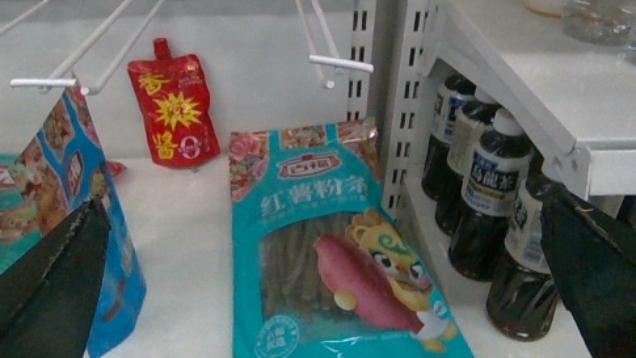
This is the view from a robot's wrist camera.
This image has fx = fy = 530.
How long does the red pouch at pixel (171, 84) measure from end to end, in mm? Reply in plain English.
About 178 mm.
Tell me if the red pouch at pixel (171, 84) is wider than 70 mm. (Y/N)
Y.
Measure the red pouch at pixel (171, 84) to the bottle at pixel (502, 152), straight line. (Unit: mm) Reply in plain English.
The distance is about 400 mm.
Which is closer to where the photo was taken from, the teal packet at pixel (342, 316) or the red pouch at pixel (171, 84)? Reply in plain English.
The teal packet is closer.
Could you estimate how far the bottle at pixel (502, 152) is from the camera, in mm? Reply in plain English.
Roughly 538 mm.
